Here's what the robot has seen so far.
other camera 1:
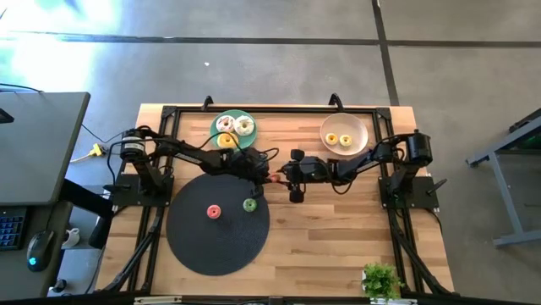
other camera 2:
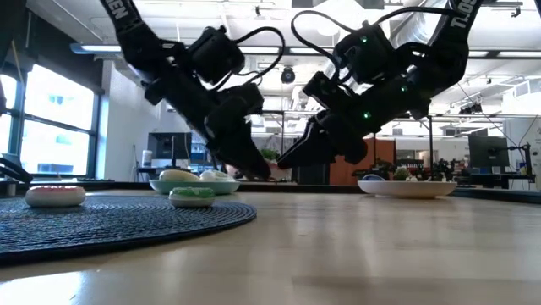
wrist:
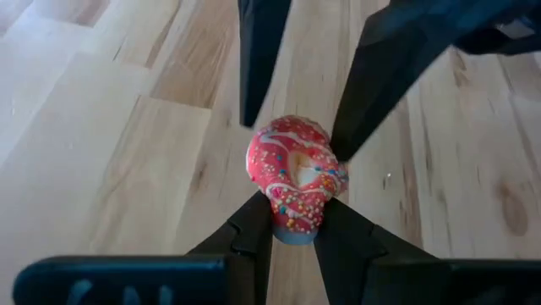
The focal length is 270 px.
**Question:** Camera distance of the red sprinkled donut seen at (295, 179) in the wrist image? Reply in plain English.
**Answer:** I'd say 3.4 inches.

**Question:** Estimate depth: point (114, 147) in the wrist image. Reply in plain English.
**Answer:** Somewhere near 5.7 inches.

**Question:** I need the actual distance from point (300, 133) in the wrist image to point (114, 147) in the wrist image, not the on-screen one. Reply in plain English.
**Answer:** It's about 4.2 inches.

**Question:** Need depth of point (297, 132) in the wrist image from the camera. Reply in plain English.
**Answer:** Somewhere near 3.8 inches.

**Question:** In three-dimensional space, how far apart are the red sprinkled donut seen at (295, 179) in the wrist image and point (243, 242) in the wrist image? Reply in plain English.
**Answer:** Somewhere around 1.2 inches.

